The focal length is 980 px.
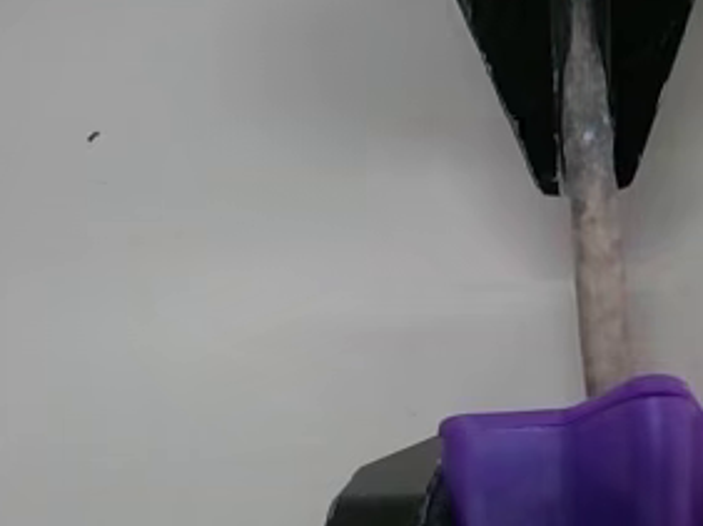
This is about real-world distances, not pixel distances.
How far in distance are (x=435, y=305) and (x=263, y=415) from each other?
2.3 centimetres

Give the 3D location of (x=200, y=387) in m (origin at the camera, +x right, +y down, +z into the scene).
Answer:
(-0.017, 0.014, 0.116)

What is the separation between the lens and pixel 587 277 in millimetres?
102

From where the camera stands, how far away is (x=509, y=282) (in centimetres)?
11.3

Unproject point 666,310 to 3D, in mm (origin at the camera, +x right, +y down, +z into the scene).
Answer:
(35, 5, 105)

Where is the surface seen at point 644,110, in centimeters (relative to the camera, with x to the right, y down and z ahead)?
(3.0, -1.5, 9.8)

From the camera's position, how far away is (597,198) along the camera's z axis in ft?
0.330

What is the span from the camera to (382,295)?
115 mm

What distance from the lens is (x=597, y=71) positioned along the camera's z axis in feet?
0.322

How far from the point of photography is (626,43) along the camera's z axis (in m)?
0.094

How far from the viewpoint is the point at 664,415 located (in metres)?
0.073

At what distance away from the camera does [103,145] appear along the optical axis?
13.4cm

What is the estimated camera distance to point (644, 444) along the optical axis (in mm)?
73
